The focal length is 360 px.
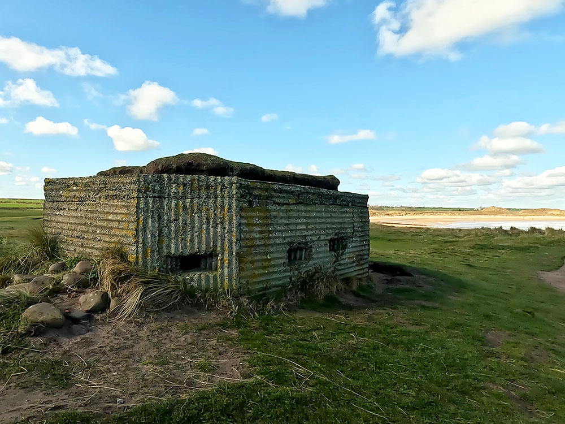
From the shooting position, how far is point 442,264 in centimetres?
1873

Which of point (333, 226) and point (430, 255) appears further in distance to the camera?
point (430, 255)

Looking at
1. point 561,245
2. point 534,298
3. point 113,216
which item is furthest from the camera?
point 561,245

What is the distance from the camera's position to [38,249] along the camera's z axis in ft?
26.0

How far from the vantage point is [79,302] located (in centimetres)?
581

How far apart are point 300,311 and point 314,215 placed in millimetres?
2419

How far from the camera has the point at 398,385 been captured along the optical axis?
489cm

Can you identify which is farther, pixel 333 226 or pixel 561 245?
pixel 561 245

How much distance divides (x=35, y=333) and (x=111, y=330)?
3.00ft

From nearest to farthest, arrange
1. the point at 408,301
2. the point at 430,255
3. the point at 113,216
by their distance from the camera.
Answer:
the point at 113,216, the point at 408,301, the point at 430,255

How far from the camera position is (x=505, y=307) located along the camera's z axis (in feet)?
34.7

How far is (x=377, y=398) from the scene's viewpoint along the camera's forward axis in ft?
14.7

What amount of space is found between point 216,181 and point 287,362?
11.4 feet

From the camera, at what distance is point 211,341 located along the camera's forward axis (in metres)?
5.35

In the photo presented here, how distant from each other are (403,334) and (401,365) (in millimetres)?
1530

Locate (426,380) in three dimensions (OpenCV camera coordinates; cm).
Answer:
(207, 243, 518)

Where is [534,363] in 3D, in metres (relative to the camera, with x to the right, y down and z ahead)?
(4.62, 2.77, 6.59)

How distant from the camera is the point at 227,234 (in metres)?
6.77

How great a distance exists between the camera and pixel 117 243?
667 cm

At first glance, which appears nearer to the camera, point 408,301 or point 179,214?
point 179,214

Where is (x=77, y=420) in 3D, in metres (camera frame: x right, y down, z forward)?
(-1.85, 1.88, 3.25)

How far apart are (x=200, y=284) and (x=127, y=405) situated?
3.04 meters

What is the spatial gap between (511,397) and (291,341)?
10.6 ft
